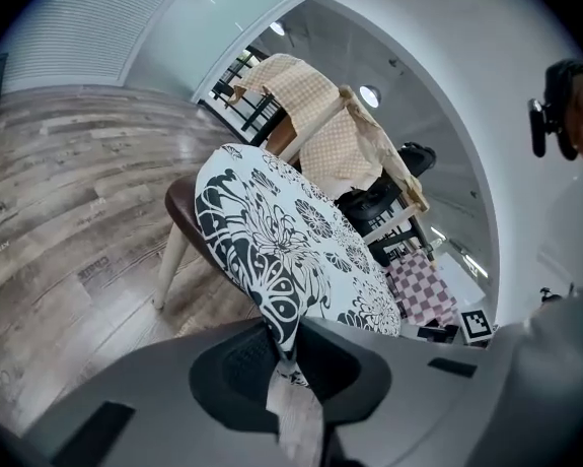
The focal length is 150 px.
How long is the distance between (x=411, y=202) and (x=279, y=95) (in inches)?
24.18

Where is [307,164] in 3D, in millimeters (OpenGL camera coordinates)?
(70, 294, -627)

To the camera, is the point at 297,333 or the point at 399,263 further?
the point at 399,263

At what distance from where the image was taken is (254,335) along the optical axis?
0.069 metres

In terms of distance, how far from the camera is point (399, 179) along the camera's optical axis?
1.241 feet

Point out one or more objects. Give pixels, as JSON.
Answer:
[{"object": "pale chair leg", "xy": [168, 266]}, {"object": "seat", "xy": [177, 206]}, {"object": "cushion", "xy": [294, 236]}]

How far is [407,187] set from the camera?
0.372 meters

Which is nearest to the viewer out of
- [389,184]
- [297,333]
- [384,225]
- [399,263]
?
[297,333]

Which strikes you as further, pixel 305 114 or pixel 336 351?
pixel 305 114

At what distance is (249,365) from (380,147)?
49.4cm

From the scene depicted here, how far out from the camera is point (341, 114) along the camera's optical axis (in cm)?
46.0

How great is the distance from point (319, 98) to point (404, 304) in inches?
50.62

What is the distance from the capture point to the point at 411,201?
1.250 ft

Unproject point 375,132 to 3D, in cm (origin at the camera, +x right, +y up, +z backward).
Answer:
(21.4, 25.7, -32.5)

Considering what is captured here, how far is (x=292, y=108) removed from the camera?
20.21 inches

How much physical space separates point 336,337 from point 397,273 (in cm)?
137.0

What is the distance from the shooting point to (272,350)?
80 mm

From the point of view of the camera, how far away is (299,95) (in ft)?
1.575
